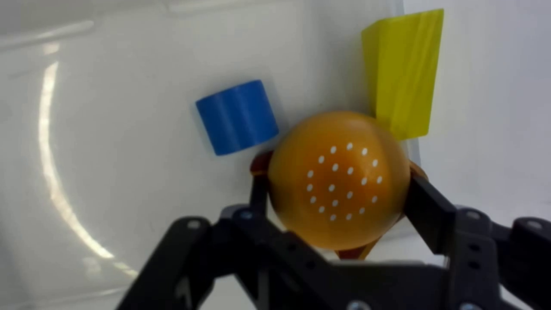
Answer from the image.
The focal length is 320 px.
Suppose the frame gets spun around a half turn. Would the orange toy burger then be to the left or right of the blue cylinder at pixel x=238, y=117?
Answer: left
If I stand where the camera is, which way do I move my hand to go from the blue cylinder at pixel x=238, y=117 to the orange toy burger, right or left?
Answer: right
